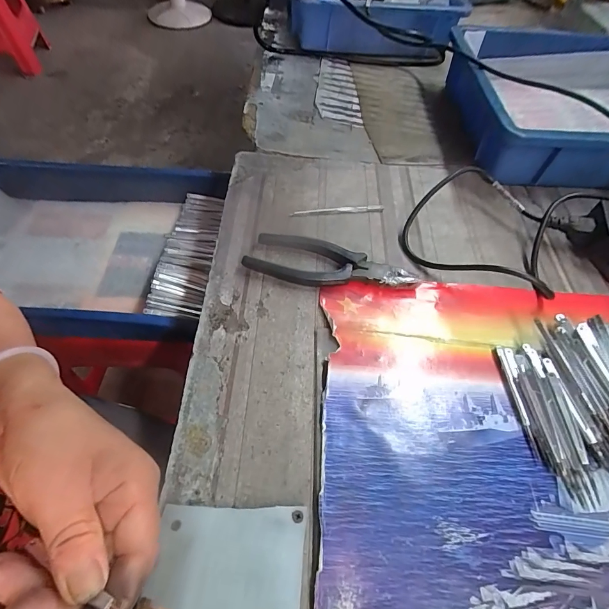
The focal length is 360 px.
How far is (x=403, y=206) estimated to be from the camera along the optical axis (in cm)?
42.6

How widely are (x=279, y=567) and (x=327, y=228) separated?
0.999ft

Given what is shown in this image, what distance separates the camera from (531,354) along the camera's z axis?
12.38 inches

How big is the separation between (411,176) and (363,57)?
28.2 cm

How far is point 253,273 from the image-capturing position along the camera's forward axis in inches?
13.80

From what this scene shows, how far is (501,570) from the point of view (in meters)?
0.236

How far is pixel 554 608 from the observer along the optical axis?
8.96 inches

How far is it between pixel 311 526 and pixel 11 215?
641 millimetres

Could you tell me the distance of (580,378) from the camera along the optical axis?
0.292 m

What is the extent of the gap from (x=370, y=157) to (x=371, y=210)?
0.328 ft

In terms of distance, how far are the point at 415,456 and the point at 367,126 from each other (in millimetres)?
428

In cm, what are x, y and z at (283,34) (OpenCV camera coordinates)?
(-3.8, -47.7, 63.5)

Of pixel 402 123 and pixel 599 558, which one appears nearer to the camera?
pixel 599 558

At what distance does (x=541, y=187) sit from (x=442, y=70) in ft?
0.861

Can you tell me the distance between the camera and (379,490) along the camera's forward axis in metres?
0.257

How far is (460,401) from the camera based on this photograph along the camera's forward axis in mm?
297

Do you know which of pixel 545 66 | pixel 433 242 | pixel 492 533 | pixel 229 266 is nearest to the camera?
pixel 492 533

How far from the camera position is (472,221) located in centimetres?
41.5

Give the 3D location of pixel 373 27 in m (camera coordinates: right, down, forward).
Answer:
(0.090, -0.365, 0.474)

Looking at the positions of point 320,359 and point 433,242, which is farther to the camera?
point 433,242

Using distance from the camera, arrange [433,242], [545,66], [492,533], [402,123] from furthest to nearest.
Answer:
[545,66] → [402,123] → [433,242] → [492,533]

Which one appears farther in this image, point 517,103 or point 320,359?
point 517,103

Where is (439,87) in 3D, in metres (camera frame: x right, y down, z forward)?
(0.218, -0.352, 0.584)
